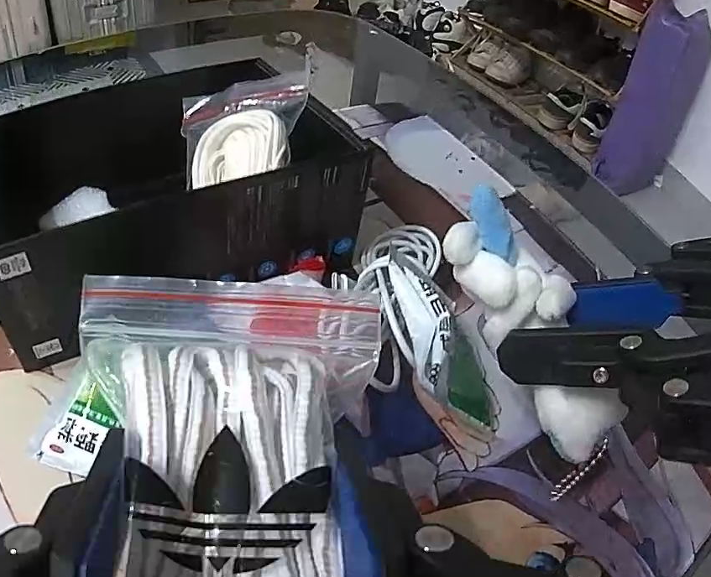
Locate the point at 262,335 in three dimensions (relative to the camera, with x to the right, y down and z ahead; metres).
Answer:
(-0.023, 0.012, 0.128)

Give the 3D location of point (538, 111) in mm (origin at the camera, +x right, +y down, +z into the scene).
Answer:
(616, -561, 1533)

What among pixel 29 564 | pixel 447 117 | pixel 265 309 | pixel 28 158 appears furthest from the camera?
pixel 447 117

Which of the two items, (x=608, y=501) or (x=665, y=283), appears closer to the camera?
(x=665, y=283)

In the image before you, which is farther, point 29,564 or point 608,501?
point 608,501

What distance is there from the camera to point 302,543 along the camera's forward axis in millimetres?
93

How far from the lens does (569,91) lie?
1440 millimetres

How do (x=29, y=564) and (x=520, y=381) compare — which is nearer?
(x=29, y=564)

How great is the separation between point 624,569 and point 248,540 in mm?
190

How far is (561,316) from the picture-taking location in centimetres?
16.5

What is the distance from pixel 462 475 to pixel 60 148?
261 millimetres

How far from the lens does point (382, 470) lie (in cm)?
20.0

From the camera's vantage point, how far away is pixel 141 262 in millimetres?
193

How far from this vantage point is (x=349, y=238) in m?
0.259

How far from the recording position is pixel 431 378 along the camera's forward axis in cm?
19.1

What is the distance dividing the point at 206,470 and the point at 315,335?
1.88 inches

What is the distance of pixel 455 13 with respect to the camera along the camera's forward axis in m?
1.744

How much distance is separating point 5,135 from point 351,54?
396mm

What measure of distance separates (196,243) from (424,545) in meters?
0.160

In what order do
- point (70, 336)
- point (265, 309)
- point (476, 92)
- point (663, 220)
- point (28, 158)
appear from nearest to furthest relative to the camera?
point (265, 309) < point (70, 336) < point (28, 158) < point (476, 92) < point (663, 220)

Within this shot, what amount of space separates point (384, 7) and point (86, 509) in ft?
6.746

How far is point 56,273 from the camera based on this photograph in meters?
0.170

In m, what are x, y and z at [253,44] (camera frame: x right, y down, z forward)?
(-0.108, -0.292, 0.557)
